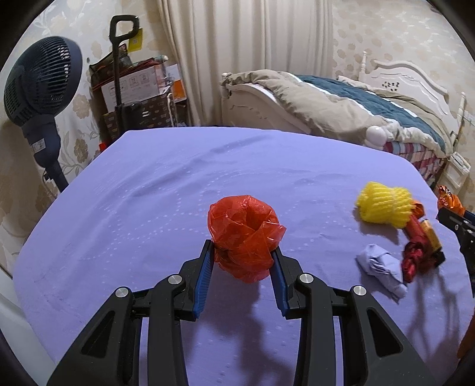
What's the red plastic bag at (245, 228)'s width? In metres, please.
Close to 0.040 metres.
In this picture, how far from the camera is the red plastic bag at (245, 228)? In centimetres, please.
It's roughly 9.5 centimetres from the lens.
